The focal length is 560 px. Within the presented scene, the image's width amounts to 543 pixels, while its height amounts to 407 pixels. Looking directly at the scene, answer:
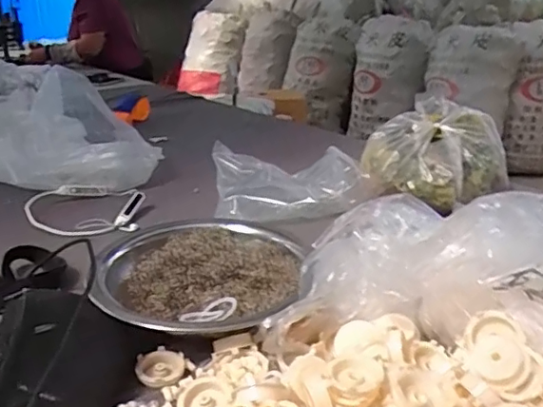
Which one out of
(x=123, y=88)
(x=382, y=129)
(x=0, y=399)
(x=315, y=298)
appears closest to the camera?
(x=0, y=399)

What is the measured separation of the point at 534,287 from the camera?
0.561 meters

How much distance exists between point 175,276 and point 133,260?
0.243 feet

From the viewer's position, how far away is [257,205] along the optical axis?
1063 millimetres

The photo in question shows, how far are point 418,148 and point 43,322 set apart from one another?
0.732 m

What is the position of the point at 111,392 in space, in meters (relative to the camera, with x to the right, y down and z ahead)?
(-0.170, 0.201, 0.591)

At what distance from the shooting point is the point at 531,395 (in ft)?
1.721

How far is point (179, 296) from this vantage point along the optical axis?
75.1 cm

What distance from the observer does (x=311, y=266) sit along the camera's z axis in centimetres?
68.3

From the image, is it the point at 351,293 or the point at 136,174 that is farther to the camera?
the point at 136,174

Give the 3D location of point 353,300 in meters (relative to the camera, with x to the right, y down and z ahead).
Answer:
(0.095, 0.113, 0.662)

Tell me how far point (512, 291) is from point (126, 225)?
671 mm

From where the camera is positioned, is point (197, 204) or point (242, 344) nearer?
point (242, 344)

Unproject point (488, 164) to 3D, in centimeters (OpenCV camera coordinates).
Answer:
(39.7, -7.1, 105.2)

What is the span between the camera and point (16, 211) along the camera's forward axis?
1292 mm

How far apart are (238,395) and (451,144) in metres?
0.690

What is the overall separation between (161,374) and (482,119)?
0.784 meters

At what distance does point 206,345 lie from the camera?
0.665 m

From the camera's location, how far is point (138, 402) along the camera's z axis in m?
0.586

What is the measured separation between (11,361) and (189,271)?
29.4 cm

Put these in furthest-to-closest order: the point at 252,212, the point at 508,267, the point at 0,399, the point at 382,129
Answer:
1. the point at 382,129
2. the point at 252,212
3. the point at 508,267
4. the point at 0,399

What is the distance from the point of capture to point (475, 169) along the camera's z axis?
1044 mm

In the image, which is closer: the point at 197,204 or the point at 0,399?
the point at 0,399
